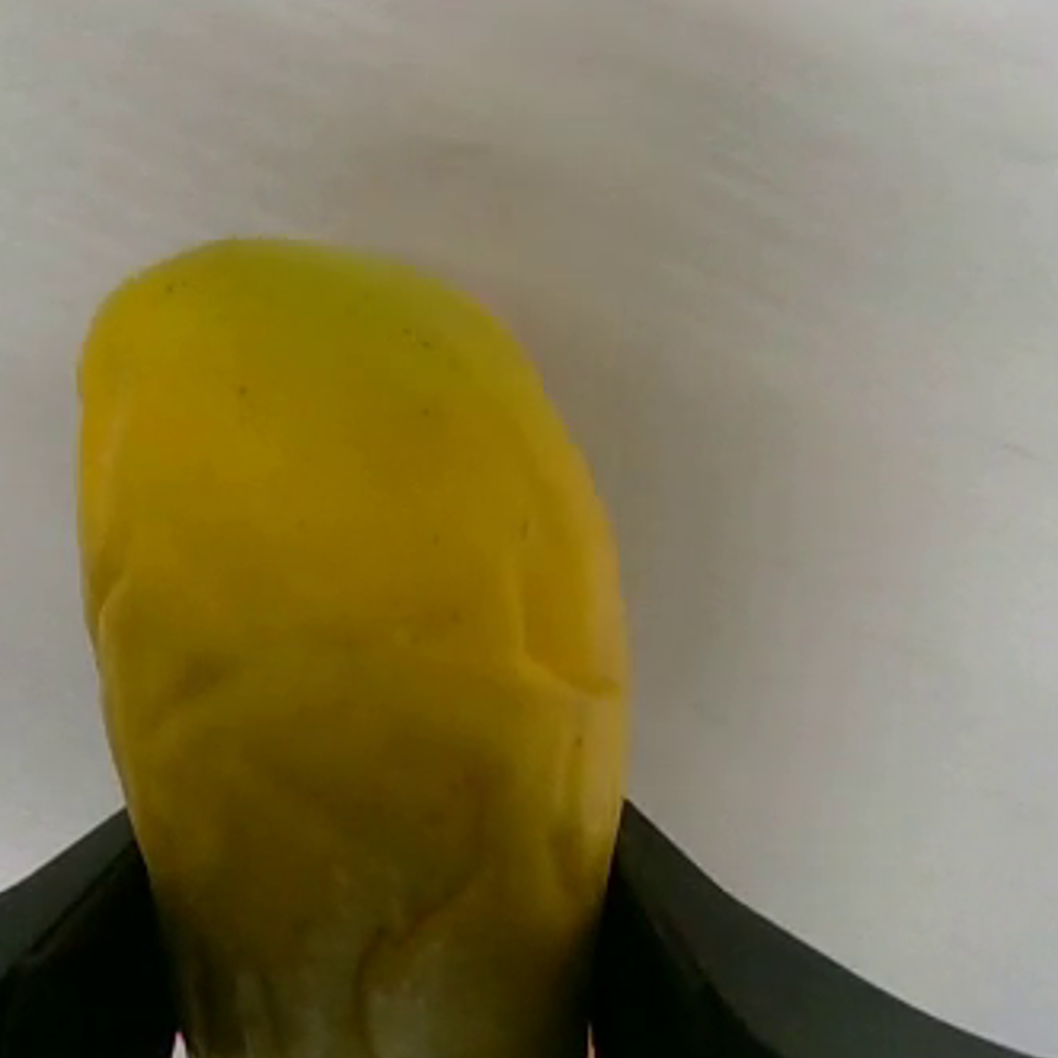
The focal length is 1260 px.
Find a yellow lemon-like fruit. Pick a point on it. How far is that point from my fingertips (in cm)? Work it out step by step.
Where the fingertips would meet: pixel (388, 807), depth ≈ 14.9 cm
Yellow lemon-like fruit: pixel (346, 538), depth ≈ 9.5 cm
Ahead = object depth - fingertip depth = 9.5 - 14.9 = -5.4 cm
Right of the fingertips ≈ -0.1 cm
Down from the fingertips ≈ -2.6 cm
Straight-line distance = √(ahead² + right² + down²) = √((-5.4)² + (-0.1)² + (-2.6)²) = 6.0 cm
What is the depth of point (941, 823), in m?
0.187
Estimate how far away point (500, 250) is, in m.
0.144
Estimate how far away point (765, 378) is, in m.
0.149
